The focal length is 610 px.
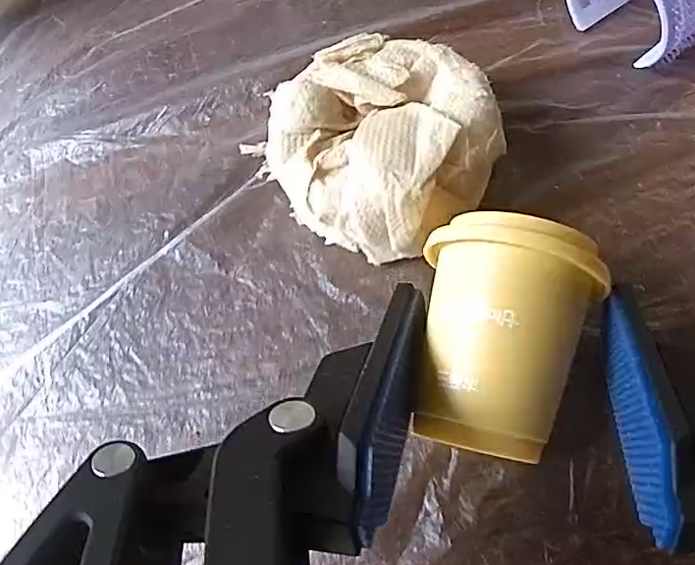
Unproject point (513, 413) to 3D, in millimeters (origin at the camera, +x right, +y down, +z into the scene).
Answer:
(27, 23, 99)

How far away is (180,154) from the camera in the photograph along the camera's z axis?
166 millimetres

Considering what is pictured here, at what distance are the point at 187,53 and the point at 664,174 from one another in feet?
0.49

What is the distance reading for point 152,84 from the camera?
0.18 m

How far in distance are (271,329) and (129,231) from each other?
0.05 m

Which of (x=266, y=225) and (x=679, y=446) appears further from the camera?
(x=266, y=225)

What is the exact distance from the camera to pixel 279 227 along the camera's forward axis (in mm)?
149

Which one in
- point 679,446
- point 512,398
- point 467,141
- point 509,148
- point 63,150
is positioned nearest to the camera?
point 679,446

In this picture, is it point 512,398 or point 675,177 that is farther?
point 675,177

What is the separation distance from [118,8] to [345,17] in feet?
0.32

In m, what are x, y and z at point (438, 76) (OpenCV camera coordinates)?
(0.020, -0.048, 0.135)

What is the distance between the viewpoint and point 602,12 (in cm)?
16.1

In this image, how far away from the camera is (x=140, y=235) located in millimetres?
156

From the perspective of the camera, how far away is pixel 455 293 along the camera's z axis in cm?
10.6

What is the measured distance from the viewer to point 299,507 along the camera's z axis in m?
0.08

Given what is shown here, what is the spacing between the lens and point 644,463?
0.260 ft

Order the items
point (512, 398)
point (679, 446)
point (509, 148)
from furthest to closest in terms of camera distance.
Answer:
point (509, 148) > point (512, 398) > point (679, 446)

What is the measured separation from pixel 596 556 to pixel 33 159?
0.620 ft

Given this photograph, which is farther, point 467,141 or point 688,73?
point 688,73

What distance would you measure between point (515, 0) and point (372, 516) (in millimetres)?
159

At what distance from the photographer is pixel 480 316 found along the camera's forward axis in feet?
0.33

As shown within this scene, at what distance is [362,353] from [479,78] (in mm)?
70

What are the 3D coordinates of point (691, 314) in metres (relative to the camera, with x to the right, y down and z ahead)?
(0.075, 0.010, 0.118)
